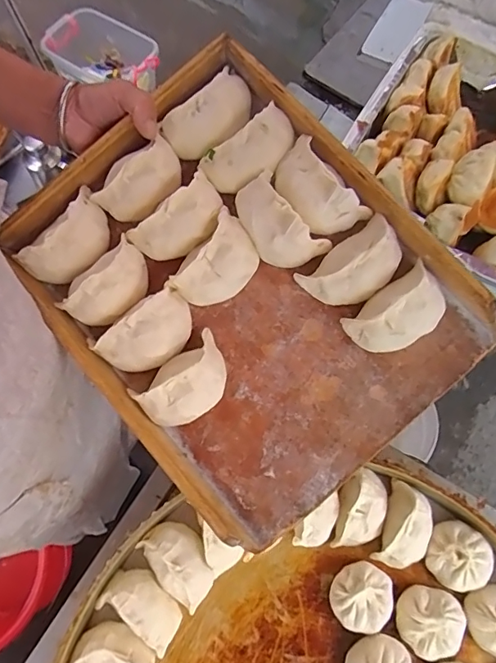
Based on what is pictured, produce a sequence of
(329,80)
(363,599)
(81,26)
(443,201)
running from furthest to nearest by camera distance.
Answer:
(329,80) > (81,26) > (443,201) > (363,599)

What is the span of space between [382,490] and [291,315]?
0.843ft

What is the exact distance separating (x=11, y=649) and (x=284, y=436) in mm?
861

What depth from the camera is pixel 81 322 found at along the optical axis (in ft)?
1.507

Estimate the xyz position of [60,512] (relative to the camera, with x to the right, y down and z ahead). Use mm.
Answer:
(-220, 213, 570)

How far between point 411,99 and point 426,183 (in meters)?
0.153

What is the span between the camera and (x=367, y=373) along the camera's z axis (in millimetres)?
434

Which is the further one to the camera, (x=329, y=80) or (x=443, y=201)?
(x=329, y=80)

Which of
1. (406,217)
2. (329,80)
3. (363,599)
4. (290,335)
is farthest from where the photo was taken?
(329,80)

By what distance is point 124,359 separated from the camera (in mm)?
431

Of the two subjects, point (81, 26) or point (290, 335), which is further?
point (81, 26)

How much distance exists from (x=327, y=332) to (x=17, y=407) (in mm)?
265

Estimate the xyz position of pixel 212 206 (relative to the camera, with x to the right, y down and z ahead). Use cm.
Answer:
(-3.2, -11.4, 43.4)

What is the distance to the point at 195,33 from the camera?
5.459 ft

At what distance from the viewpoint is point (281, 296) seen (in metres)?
0.452

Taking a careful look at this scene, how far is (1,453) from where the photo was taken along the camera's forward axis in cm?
35.5

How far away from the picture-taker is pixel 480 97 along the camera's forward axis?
32.97 inches

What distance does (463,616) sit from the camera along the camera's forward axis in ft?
1.646

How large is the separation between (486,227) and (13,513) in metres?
0.695

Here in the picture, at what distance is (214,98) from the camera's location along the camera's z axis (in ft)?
1.443

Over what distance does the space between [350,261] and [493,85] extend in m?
0.641

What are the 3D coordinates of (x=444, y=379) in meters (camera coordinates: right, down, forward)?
(0.175, 0.043, 0.424)

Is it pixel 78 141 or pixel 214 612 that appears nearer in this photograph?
pixel 78 141
